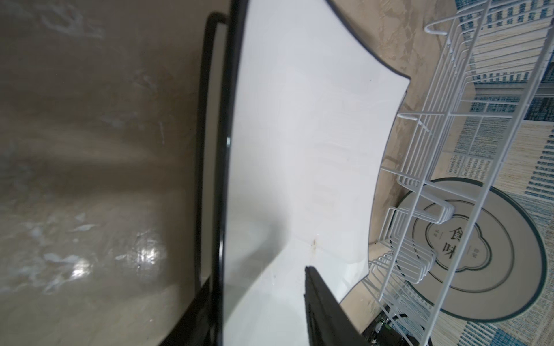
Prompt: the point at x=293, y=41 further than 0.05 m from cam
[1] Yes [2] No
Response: 1

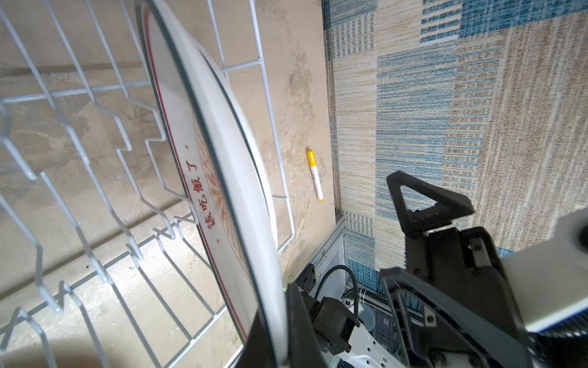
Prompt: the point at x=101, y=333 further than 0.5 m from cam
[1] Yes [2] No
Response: 2

